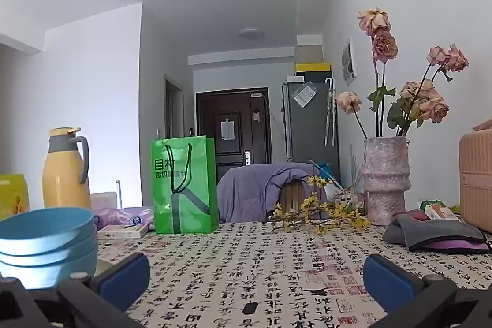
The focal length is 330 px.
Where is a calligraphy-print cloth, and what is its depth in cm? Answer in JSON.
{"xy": [245, 283], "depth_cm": 49.2}
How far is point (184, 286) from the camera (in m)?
0.484
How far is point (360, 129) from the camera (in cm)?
251.4
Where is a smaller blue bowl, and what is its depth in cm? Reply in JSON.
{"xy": [35, 277], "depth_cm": 29.2}
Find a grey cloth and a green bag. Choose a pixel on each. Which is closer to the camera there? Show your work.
Grey cloth: pixel (247, 191), depth ~ 157.0 cm
Green bag: pixel (184, 177), depth ~ 90.7 cm
Compare the depths: 90.7 < 157.0
Closer to the camera: green bag
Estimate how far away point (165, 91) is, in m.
3.910
